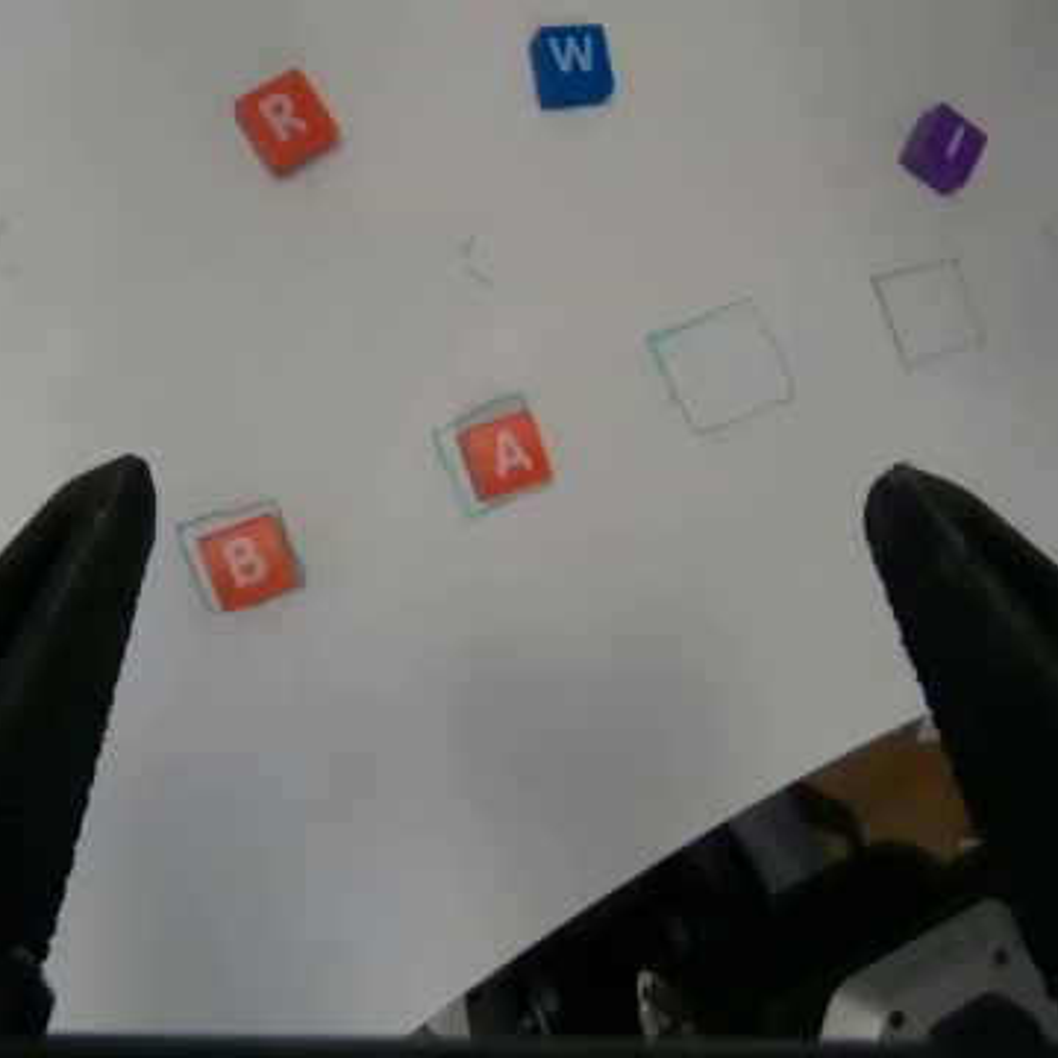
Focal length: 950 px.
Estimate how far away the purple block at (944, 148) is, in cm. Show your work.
Real span ≈ 3.4 cm
Edge pixels: (923, 181), (965, 118)
Apparent span = √((965 − 923)² + (181 − 118)²) = 76 px
Depth = focal length × real span / apparent span = 950 × 3.4 / 76 = 42.5 cm
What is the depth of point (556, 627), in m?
0.401
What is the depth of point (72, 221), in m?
0.365
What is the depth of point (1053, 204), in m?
0.479
